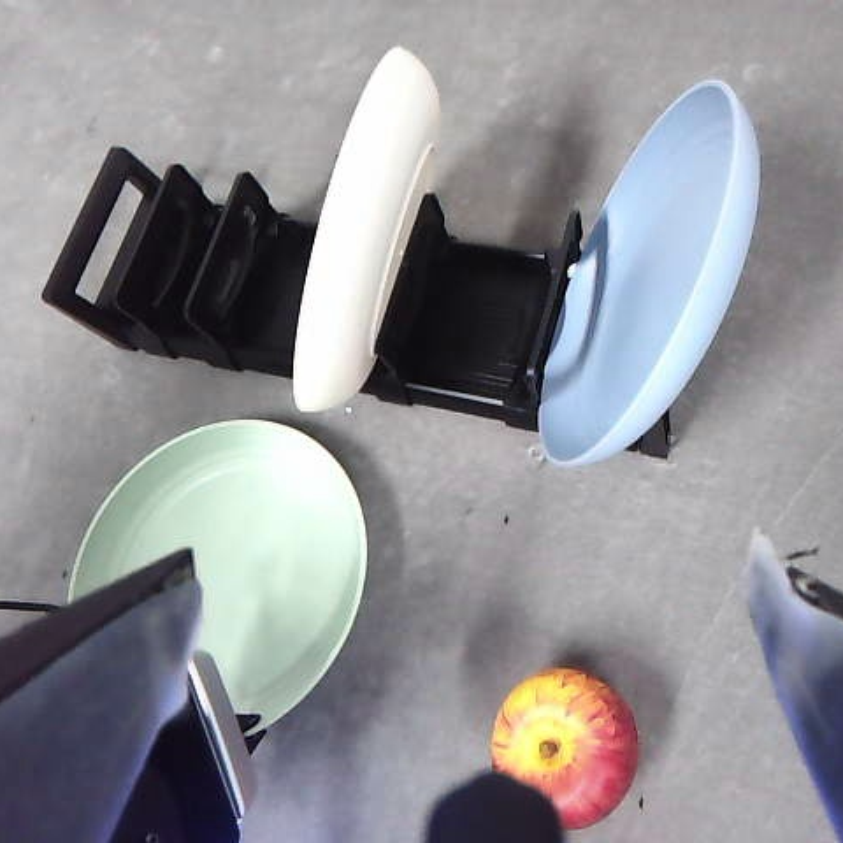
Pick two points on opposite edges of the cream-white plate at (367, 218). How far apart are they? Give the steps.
Real span ≈ 17.7 cm
Edges: (311, 412), (414, 56)
Span in the image = √((414 - 311)² + (412 - 56)²) = 371 px
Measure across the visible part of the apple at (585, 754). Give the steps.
Real span ≈ 6.8 cm
Edges: (510, 692), (627, 789)
Span in the image = √((627 - 510)² + (789 - 692)²) = 152 px
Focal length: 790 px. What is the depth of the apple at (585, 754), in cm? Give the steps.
Distance from the camera = focal length · real span / span in the image = 790 · 6.8 / 152 = 35.3 cm
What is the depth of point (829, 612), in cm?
10.9
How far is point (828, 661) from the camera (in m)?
0.108
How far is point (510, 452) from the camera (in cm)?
48.7
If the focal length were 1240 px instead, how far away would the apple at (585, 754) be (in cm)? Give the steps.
Distance from the camera = focal length · real span / span in the image = 1240 · 6.8 / 152 = 55.5 cm
